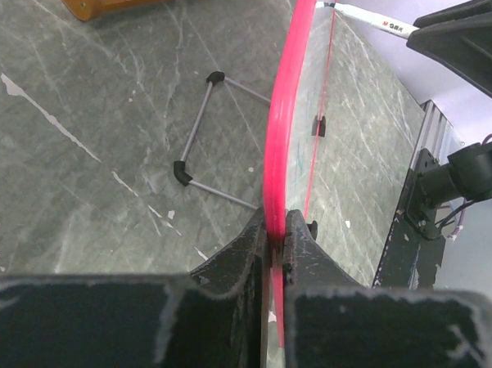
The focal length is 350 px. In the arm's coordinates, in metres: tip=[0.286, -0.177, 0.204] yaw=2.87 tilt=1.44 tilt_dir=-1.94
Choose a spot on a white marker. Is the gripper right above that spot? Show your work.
White marker: at (389, 24)
Going straight down, the gripper lands at: (136, 290)
Gap right in the image ≈ 0.077 m
Gap up in the image ≈ 0.165 m
Image right, in the arm's axes = (cos(yaw), sin(yaw)) = (cos(2.87), sin(2.87)) = (-0.963, 0.268)
Image up, in the arm's axes = (-sin(yaw), cos(yaw)) = (-0.268, -0.963)
Move = gap right × image right + gap up × image up = 0.077 × (-0.963, 0.268) + 0.165 × (-0.268, -0.963) = (-0.118, -0.138) m
Target = tip + move = (0.286, -0.177) + (-0.118, -0.138) = (0.168, -0.315) m
Length of the move = √((-0.118)² + (-0.138)²) = 0.182 m
Lined up (within 0.02 m)? 0.182 ≥ 0.02, so no
